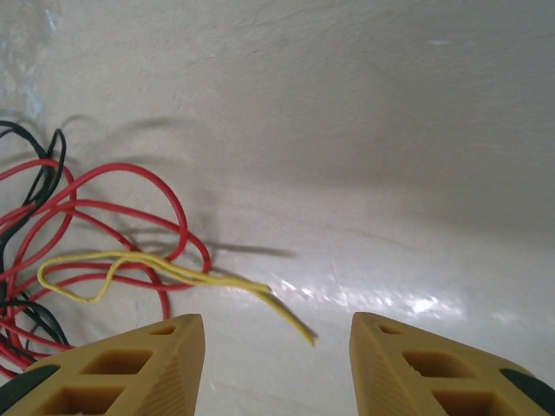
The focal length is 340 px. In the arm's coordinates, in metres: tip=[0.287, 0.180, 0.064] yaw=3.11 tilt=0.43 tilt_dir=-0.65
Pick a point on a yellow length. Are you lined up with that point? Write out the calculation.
Yellow length: pixel (187, 276)
Going straight down, the gripper lands at: (322, 261)
Offset right in the picture: about -0.066 m
Offset up in the picture: about -0.017 m
Picture right, in the arm's axes = (cos(yaw), sin(yaw)) = (cos(3.11), sin(3.11)) = (-1.000, 0.032)
Picture up, in the arm's axes = (-sin(yaw), cos(yaw)) = (-0.032, -1.000)
Move = offset right * picture right + offset up * picture up = -0.066 * (-1.000, 0.032) + (-0.017) * (-0.032, -1.000) = (0.067, 0.015) m
New position = tip + move = (0.287, 0.180) + (0.067, 0.015) = (0.354, 0.195) m
Distance to move = sqrt(0.067^2 + 0.015^2) = 0.069 m
Lined up (within 0.02 m)? 0.069 >= 0.02, so no
